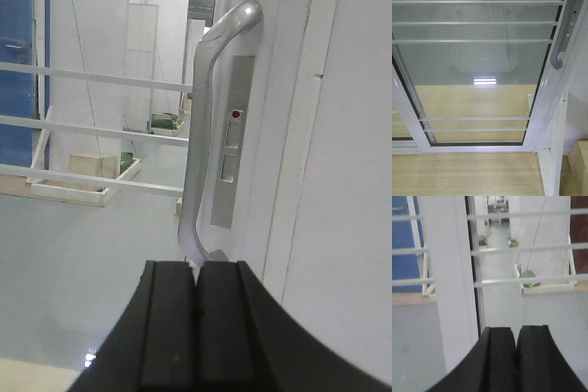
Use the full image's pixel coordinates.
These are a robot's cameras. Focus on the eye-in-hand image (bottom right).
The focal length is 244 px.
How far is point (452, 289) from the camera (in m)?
0.507
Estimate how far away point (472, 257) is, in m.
0.500
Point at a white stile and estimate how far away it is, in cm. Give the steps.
Position in the image: (446, 271)
Opposite edges: (432, 272), (471, 266)
Span in the image = √((471 - 432)² + (272 - 266)²) = 39 px
Physical span ≈ 7.9 cm
Distance = focal length × physical span / span in the image = 244 × 7.9 / 39 = 49.4 cm
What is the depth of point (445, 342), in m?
0.545
